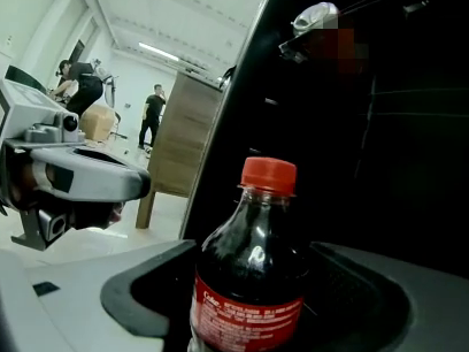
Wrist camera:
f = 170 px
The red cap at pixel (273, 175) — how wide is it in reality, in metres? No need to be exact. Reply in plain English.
Side to side, the width of the red cap at pixel (273, 175) is about 0.02 metres.
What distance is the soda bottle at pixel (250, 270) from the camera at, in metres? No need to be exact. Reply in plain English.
The distance between the lens and the soda bottle at pixel (250, 270) is 0.08 metres.
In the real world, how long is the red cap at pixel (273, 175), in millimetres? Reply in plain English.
The true length of the red cap at pixel (273, 175), not its pixel size, is 31 millimetres.
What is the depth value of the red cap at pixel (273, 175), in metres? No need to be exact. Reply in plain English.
Seen from the camera, the red cap at pixel (273, 175) lies at a depth of 0.10 metres.
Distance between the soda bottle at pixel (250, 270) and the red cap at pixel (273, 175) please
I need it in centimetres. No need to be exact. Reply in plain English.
A string stretched from the soda bottle at pixel (250, 270) to the red cap at pixel (273, 175) would measure 5 centimetres.
